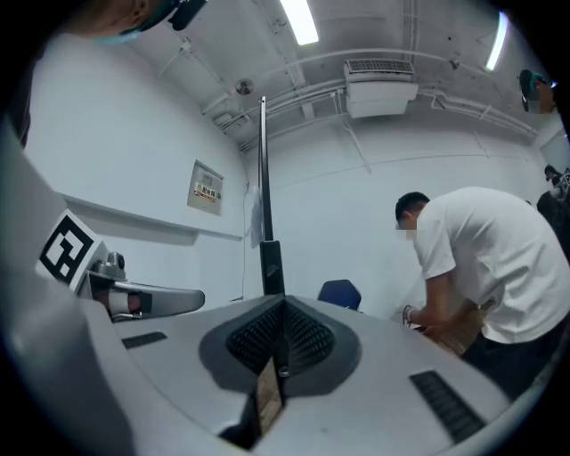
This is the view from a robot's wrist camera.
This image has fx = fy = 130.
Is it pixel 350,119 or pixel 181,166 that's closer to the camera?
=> pixel 181,166
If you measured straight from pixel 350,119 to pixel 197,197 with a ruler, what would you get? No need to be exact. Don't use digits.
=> two hundred fifty-three centimetres
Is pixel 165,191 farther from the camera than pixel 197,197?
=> no
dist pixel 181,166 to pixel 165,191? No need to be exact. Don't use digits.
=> thirty-four centimetres
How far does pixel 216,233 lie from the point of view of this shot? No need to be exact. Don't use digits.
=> one hundred fifty centimetres
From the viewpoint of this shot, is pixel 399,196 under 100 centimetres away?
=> no
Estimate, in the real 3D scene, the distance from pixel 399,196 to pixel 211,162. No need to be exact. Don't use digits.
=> two hundred forty-one centimetres
